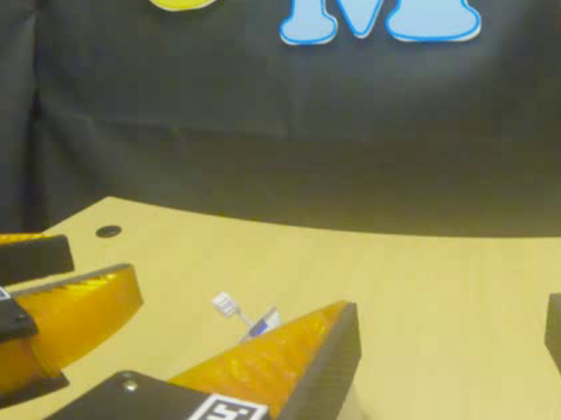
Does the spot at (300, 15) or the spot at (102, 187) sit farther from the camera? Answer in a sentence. Of the spot at (300, 15) and the spot at (102, 187), the one with the larger depth is the spot at (102, 187).
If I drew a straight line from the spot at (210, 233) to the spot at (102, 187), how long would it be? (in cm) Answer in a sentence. A string stretched from the spot at (210, 233) to the spot at (102, 187) would measure 47.3 centimetres.
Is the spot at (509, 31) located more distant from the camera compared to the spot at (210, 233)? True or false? false
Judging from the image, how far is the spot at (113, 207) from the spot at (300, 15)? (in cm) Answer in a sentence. Measured in 3D, the distance from the spot at (113, 207) to the spot at (300, 15) is 64.8 centimetres.
